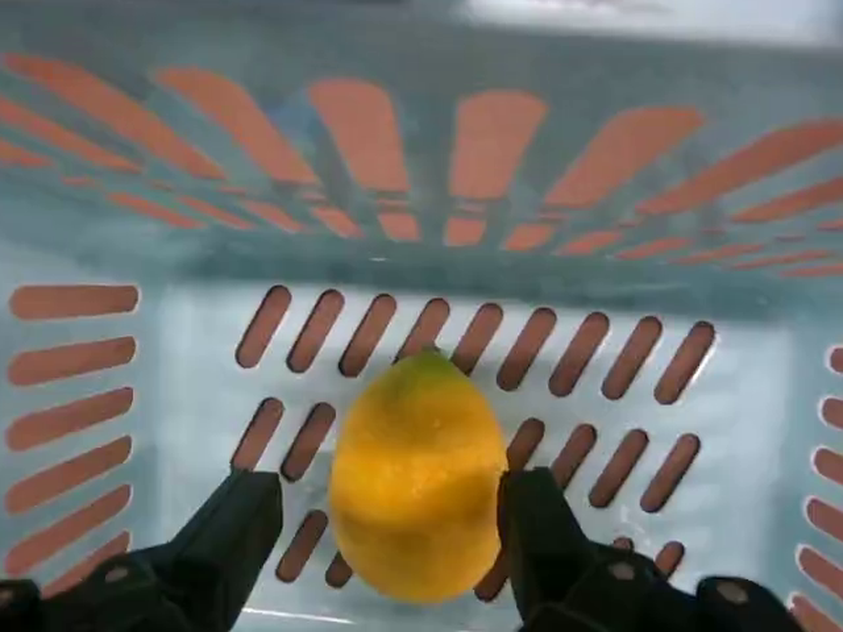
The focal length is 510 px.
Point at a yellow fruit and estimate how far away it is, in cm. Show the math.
Position in the image: (419, 460)
Opposite edges: (407, 600), (427, 352)
Apparent size = sqrt((427 - 407)^2 + (600 - 352)^2) = 249 px
Physical size ≈ 8.3 cm
Depth = focal length * physical size / apparent size = 510 * 8.3 / 249 = 17.0 cm
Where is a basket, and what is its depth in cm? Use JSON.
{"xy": [265, 200], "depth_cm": 13.0}
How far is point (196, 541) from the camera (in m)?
0.103
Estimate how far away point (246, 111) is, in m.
0.072
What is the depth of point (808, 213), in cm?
9.8
